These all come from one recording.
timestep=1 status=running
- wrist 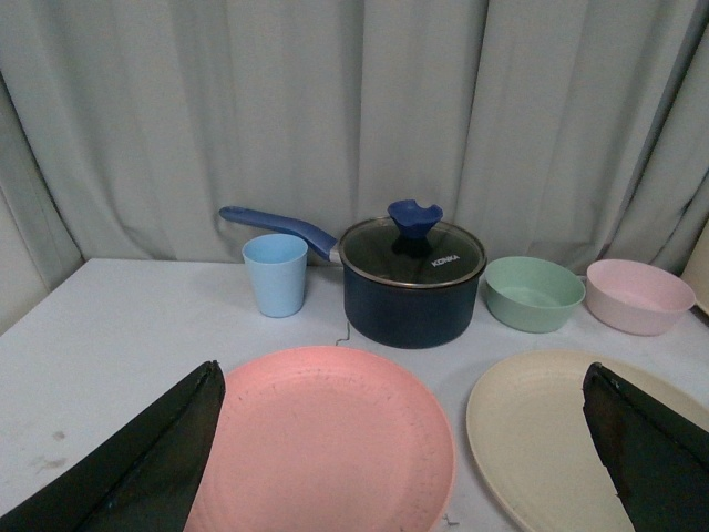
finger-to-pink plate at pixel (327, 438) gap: 32.2 centimeters.
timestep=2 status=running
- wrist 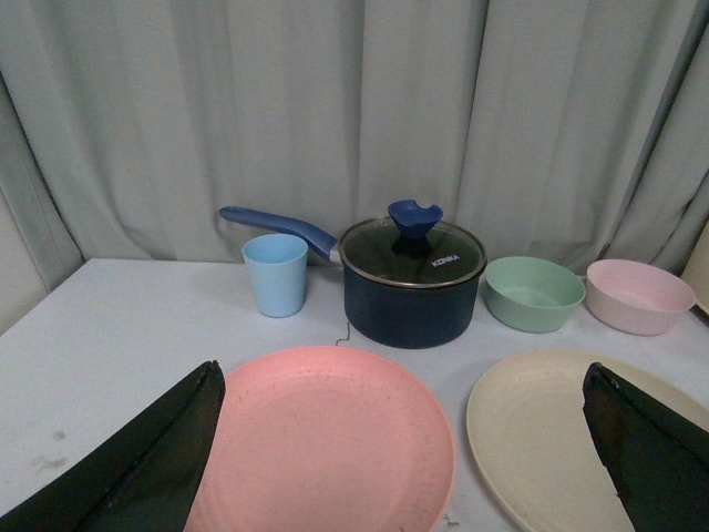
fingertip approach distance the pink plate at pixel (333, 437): 19.2 centimeters.
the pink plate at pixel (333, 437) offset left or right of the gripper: 2.7 centimeters to the left.
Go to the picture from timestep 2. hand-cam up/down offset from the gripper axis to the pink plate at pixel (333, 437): 25.6 centimeters down.
